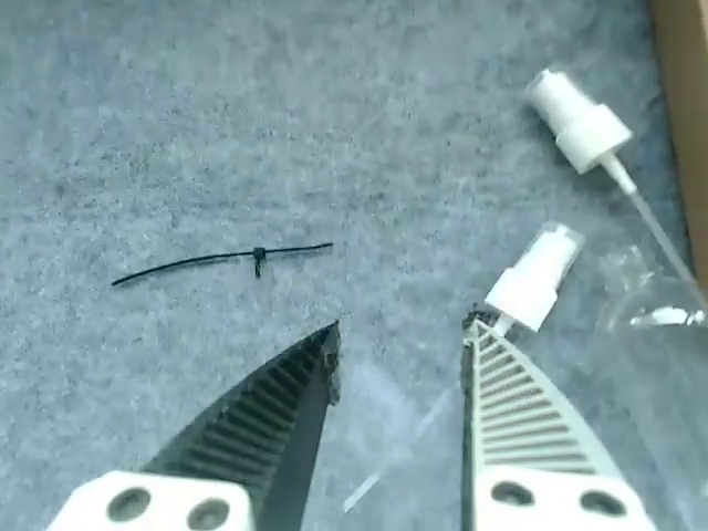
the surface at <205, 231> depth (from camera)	233 mm
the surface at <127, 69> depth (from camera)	249 mm
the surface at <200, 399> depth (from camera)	228 mm
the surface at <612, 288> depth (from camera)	196 mm
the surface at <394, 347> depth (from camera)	211 mm
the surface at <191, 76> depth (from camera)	242 mm
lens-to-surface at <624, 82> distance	202 mm
